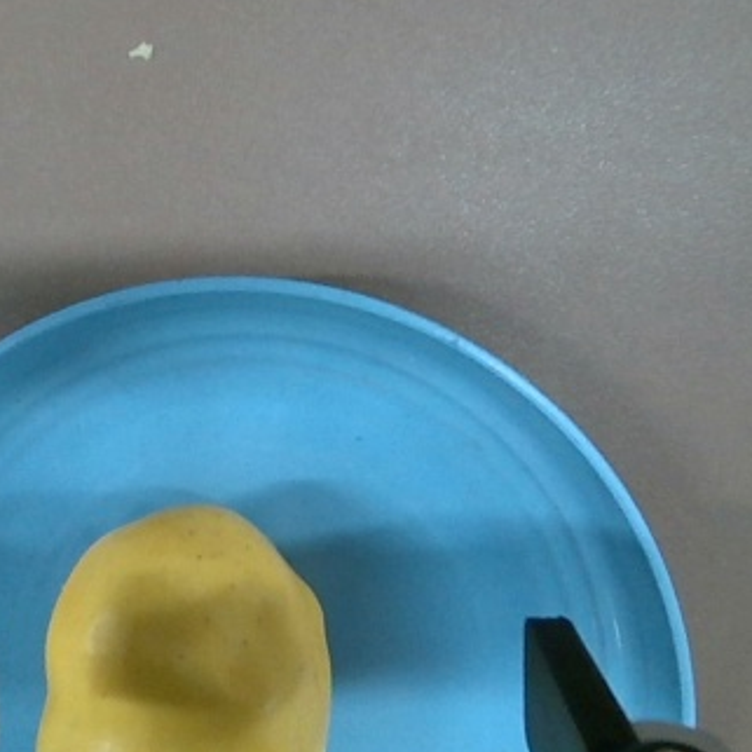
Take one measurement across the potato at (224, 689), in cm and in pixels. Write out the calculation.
Physical size: about 5.6 cm
Endpoints: (48, 689), (331, 689)
Size in pixels = 331 - 48 = 283 px
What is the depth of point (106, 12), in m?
0.21
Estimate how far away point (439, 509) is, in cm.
20.9
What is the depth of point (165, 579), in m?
0.17
